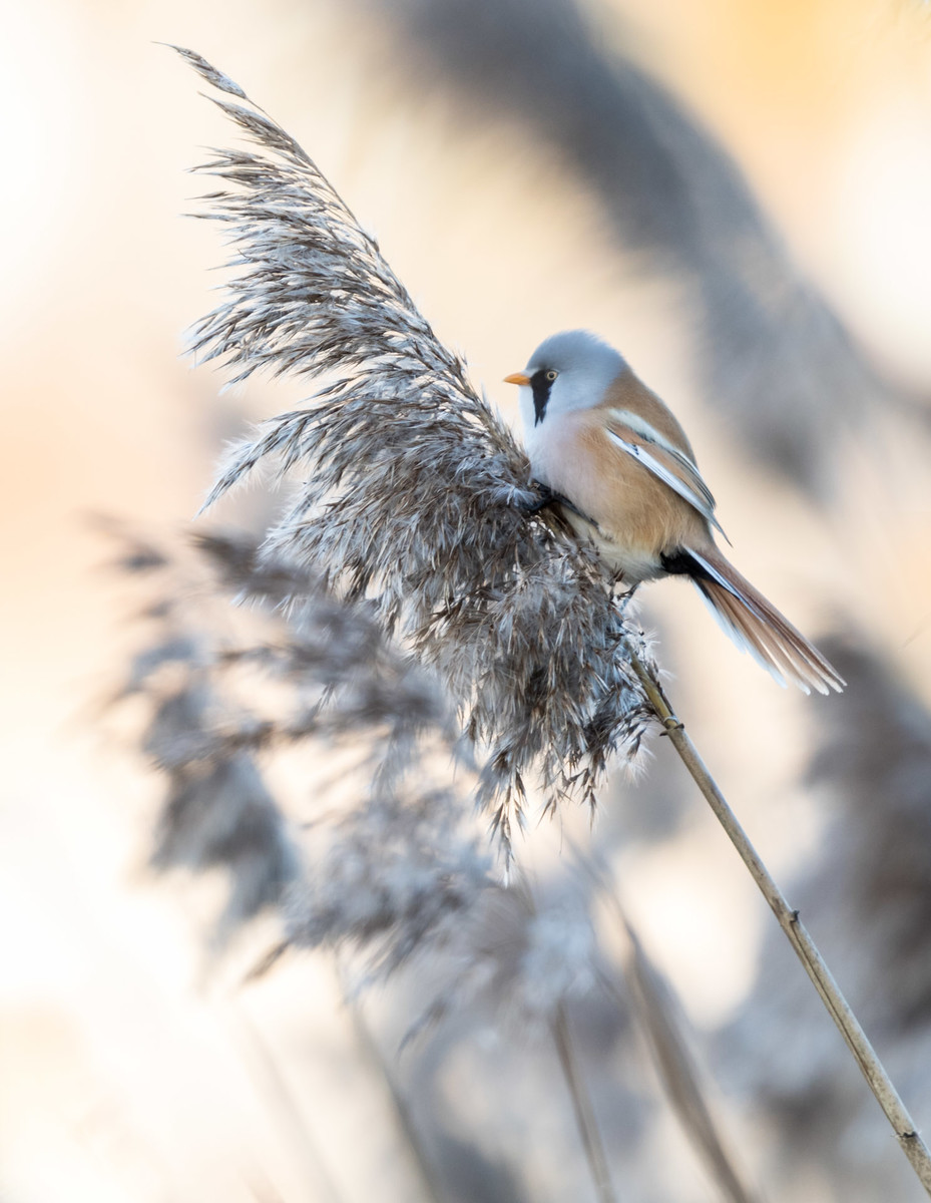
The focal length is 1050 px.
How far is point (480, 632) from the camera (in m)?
0.265
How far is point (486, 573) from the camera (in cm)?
27.8
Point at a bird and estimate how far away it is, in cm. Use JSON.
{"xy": [642, 492], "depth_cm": 31.1}
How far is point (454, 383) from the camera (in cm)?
28.2
